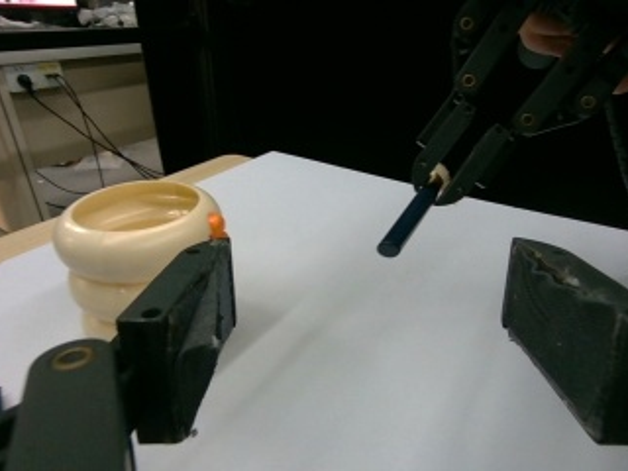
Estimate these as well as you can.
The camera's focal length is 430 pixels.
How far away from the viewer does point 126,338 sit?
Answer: 70 mm or so.
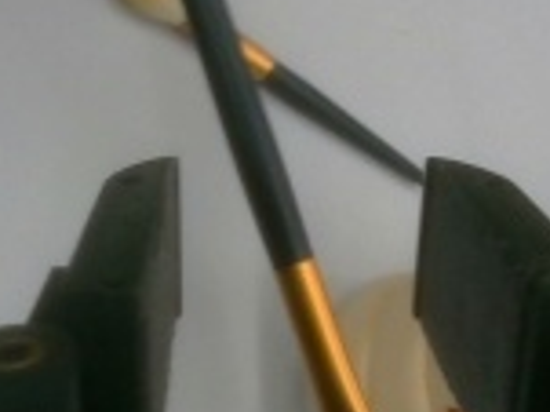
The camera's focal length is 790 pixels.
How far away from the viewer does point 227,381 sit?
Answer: 317 mm or so.
